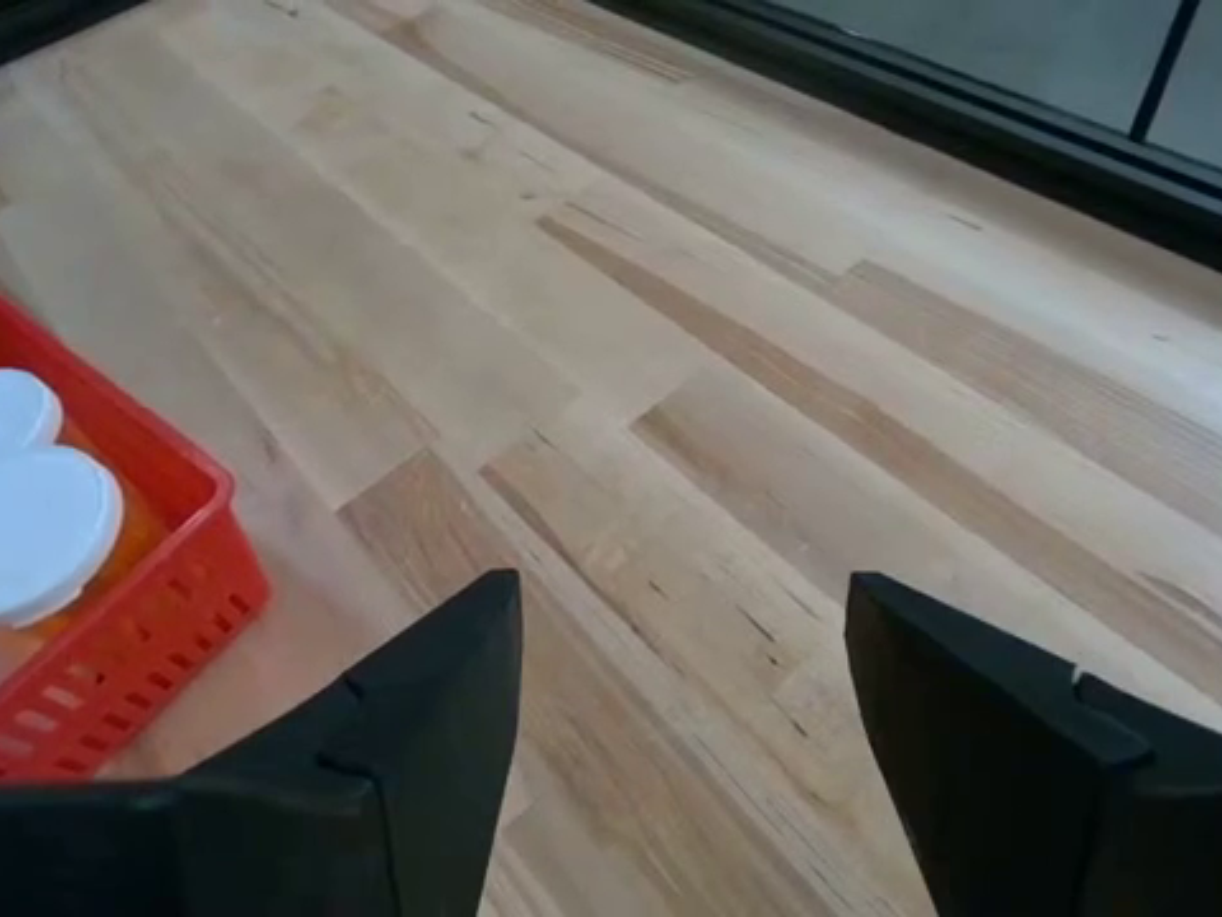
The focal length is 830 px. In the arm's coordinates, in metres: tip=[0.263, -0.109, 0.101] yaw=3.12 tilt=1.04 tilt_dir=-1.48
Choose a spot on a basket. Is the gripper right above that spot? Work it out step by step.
Basket: pixel (90, 689)
Going straight down, the gripper lands at: (752, 833)
Offset right in the picture ≈ -0.157 m
Offset up in the picture ≈ 0.028 m
Picture right, in the arm's axes = (cos(yaw), sin(yaw)) = (cos(3.12), sin(3.12)) = (-1.000, 0.022)
Picture up, in the arm's axes = (-sin(yaw), cos(yaw)) = (-0.022, -1.000)
Move = offset right · picture right + offset up · picture up = -0.157 · (-1.000, 0.022) + 0.028 · (-0.022, -1.000) = (0.156, -0.031) m
Target = tip + move = (0.263, -0.109) + (0.156, -0.031) = (0.419, -0.140) m
Distance to move = √(0.156² + (-0.031)²) = 0.159 m
Lined up (within 0.02 m)? 0.159 ≥ 0.02, so no
